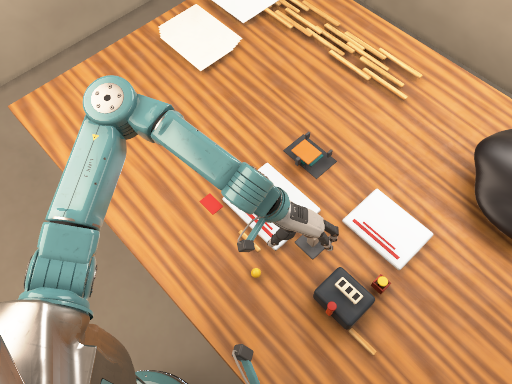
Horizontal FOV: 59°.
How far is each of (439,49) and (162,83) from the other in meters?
1.803

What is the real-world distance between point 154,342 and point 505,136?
1.458 meters

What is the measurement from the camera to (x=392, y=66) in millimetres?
1543

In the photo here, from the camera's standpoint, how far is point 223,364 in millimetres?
1792

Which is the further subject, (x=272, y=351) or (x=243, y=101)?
(x=243, y=101)

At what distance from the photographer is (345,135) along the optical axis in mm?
1405

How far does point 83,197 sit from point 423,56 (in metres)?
1.279

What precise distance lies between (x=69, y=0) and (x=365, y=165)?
2017 millimetres

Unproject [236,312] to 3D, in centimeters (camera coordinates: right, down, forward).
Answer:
(-4.9, 30.2, 114.2)

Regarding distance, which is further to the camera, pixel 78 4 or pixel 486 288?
pixel 78 4

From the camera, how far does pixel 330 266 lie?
1.196 metres

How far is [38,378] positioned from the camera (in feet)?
1.958

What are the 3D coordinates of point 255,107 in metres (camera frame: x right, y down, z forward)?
(-0.002, -0.272, 1.466)

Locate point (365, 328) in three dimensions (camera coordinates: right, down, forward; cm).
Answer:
(26.8, 33.5, 111.6)

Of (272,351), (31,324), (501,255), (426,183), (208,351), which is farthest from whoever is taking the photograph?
(208,351)

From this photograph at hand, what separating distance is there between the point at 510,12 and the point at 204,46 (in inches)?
61.08

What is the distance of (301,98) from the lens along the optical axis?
1.481 m

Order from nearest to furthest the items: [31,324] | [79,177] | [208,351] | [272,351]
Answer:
[31,324]
[79,177]
[272,351]
[208,351]

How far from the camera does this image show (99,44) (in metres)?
2.690

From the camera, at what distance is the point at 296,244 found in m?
1.224

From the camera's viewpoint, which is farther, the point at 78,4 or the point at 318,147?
the point at 78,4

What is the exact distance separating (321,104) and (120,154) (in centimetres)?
83.7

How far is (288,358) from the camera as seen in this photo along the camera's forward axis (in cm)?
108.5
